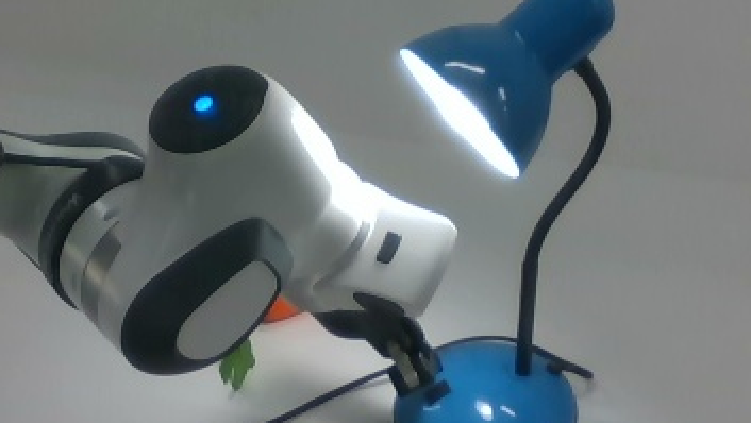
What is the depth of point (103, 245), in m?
0.738
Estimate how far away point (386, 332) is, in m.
0.865
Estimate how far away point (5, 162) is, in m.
0.746
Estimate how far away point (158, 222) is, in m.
0.715
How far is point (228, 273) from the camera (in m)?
0.715
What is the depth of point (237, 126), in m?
0.700
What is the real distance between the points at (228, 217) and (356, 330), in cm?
17.8
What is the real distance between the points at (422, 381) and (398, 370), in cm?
1.7
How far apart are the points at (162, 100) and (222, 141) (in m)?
0.054
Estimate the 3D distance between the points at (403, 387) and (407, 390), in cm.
0.3
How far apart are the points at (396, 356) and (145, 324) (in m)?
0.230
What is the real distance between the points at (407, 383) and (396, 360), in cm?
1.7
